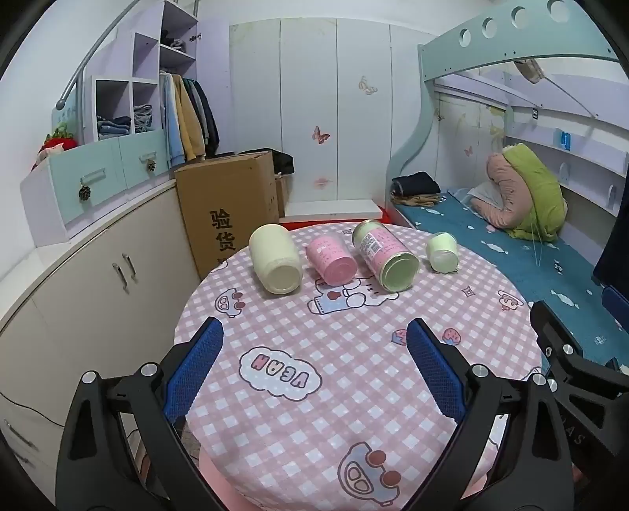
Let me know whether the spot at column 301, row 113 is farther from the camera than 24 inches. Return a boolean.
True
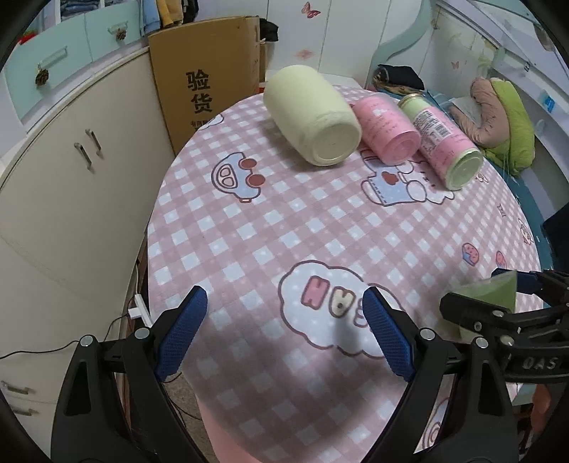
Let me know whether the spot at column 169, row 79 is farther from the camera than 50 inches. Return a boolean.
False
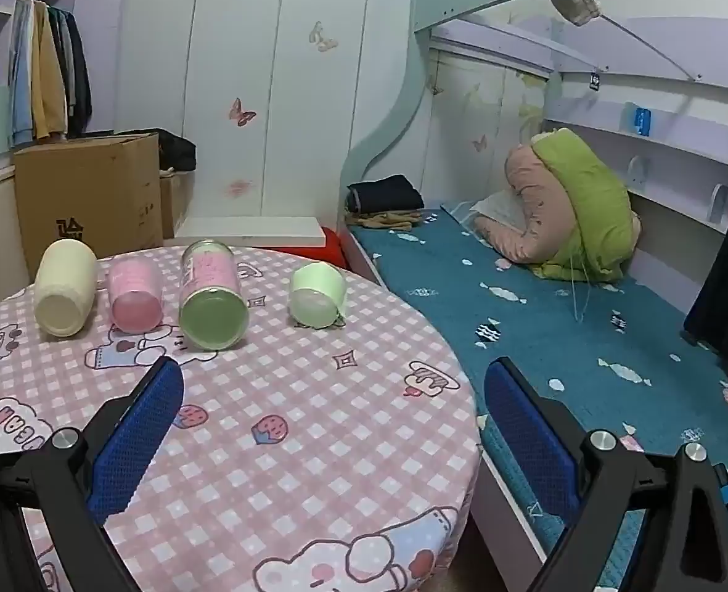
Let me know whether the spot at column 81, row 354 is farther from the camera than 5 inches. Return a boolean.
True
